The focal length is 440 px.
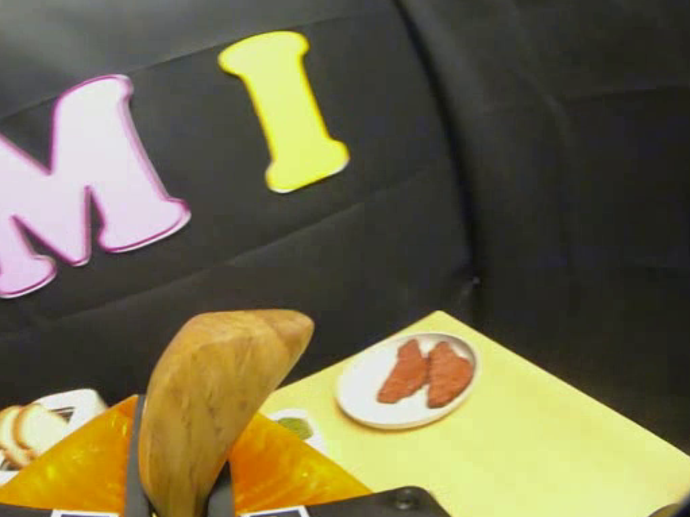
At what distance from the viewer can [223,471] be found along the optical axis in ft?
0.30

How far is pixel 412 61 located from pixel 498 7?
264mm

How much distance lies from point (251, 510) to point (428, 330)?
27.71 inches

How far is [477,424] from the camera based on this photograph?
1.707ft

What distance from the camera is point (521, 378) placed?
1.858 feet

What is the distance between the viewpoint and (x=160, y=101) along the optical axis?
0.64 metres

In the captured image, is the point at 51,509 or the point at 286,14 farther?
the point at 286,14

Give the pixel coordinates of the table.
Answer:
(521, 489)

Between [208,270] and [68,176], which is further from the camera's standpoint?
[208,270]

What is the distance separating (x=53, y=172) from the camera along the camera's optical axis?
56.1cm

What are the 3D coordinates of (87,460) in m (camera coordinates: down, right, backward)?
(0.060, -0.056, -0.084)

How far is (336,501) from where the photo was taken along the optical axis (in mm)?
79

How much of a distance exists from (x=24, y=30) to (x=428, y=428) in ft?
3.09

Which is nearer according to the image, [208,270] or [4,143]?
[4,143]

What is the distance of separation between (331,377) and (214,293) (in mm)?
266

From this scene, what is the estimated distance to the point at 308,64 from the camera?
2.545 ft

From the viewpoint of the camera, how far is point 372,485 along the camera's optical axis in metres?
0.48

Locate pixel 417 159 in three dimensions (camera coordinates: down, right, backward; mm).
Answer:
(-233, 171, -936)
